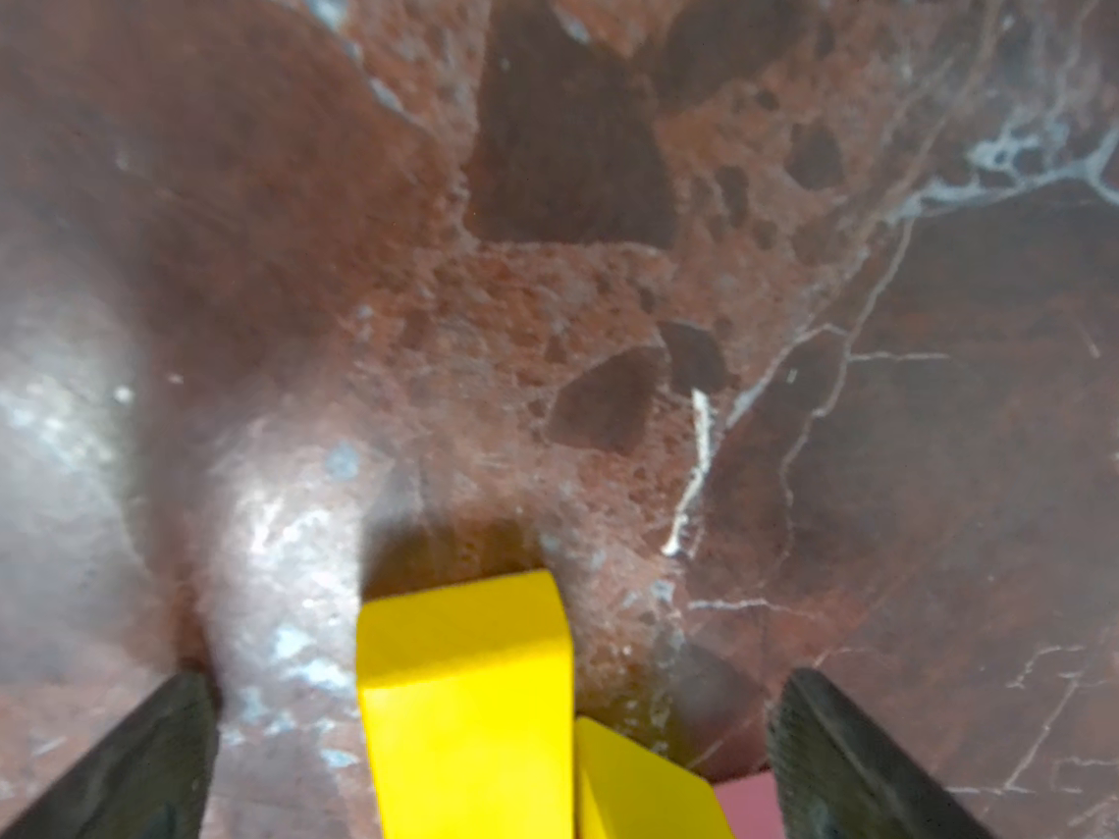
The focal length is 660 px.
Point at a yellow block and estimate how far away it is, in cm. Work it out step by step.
Pixel: (461, 656)
Opposite edges: (372, 772), (571, 740)
Apparent size = √((571 − 372)² + (772 − 740)²) = 202 px
True size ≈ 2.8 cm
Distance from the camera = focal length × true size / apparent size = 660 × 2.8 / 202 = 9.1 cm
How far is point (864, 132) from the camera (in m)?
0.08
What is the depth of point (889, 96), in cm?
8.0
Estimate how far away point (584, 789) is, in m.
0.10
